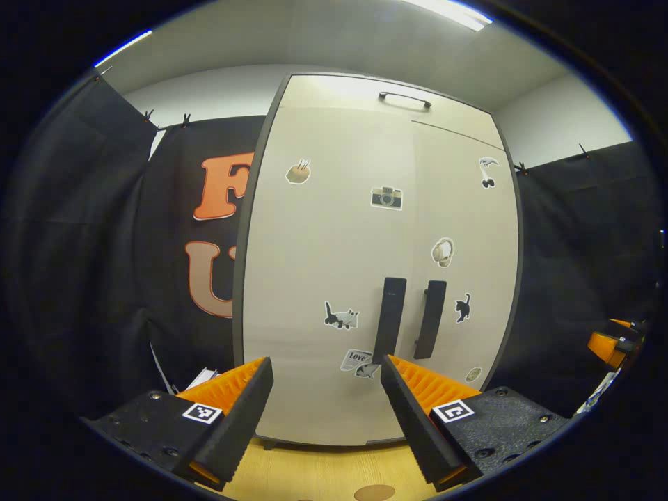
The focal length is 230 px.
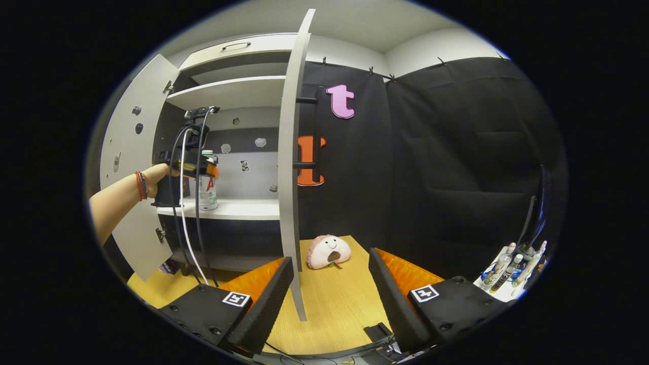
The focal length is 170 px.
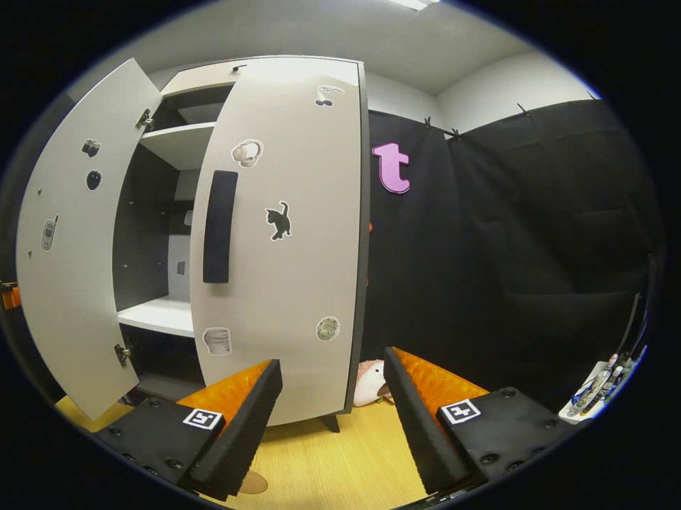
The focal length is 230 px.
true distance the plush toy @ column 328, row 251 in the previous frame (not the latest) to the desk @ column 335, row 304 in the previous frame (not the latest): 0.28 m
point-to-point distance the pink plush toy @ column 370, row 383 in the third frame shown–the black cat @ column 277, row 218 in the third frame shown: 0.58 m
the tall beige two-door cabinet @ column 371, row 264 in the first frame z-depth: 0.32 m
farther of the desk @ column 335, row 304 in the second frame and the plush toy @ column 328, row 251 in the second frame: the plush toy
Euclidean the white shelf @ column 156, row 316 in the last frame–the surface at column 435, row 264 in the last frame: 1.07 m
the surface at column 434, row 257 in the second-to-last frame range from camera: 0.79 m
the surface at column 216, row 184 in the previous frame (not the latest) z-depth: 0.64 m
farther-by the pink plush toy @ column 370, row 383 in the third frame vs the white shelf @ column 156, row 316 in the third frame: 0.22 m
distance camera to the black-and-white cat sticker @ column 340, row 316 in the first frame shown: 0.31 m
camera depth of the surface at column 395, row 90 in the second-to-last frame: 1.01 m
